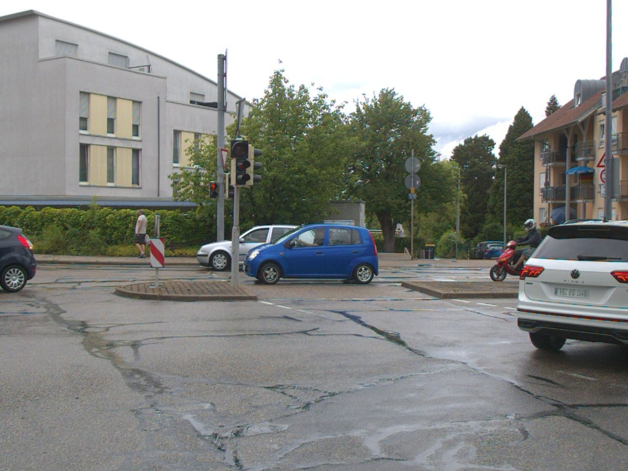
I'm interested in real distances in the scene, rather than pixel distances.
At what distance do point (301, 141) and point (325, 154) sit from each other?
8.30 feet

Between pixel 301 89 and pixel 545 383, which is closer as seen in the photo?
pixel 545 383

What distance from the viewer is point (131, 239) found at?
29369 mm

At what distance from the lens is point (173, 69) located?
4976 cm

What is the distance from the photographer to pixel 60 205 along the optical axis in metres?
38.4

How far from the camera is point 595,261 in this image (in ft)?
27.2

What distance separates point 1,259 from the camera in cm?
1509

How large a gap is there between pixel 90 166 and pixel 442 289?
1165 inches

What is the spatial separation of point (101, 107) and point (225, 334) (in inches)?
1337

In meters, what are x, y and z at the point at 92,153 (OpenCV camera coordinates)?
(-12.70, -4.45, 40.90)

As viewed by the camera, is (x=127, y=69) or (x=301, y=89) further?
(x=127, y=69)

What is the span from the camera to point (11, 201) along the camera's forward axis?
133 ft

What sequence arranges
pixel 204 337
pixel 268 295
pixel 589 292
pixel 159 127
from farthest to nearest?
pixel 159 127, pixel 268 295, pixel 204 337, pixel 589 292

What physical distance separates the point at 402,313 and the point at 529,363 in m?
4.29

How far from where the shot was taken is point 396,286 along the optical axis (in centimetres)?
1784

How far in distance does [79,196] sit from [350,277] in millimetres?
26074

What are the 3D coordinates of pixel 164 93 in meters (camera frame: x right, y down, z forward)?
(-9.54, -8.60, 45.71)

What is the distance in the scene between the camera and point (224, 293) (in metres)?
15.0

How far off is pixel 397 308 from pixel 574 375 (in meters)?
5.47

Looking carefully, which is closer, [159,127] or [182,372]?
[182,372]

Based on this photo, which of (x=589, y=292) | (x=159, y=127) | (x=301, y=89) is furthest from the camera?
(x=159, y=127)

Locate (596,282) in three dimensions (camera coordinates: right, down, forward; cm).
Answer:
(312, 49, 825)

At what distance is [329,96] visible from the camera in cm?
2895
